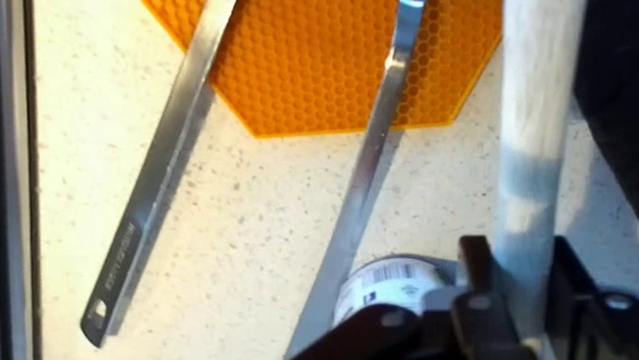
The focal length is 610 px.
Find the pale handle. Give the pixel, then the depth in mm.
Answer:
(544, 42), 117 mm

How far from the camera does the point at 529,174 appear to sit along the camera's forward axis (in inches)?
5.12

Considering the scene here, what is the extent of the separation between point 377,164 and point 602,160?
123 mm

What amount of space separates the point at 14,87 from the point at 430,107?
18.7cm

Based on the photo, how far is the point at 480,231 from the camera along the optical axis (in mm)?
333

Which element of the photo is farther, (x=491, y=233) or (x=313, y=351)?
(x=491, y=233)

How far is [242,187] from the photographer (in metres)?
0.322

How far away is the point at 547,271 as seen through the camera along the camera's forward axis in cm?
13.9

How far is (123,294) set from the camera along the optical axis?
0.349 meters

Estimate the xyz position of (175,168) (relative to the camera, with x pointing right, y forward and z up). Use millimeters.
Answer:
(-71, 318, 5)

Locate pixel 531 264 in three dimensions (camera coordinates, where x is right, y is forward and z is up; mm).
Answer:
(50, 139, -20)

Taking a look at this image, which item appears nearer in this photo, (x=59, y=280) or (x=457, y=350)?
(x=457, y=350)

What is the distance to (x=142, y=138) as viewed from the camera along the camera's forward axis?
12.30 inches

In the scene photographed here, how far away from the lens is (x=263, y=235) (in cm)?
33.3

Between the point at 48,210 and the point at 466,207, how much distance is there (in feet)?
0.712

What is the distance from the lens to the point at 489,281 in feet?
0.441

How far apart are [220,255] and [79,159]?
84 mm
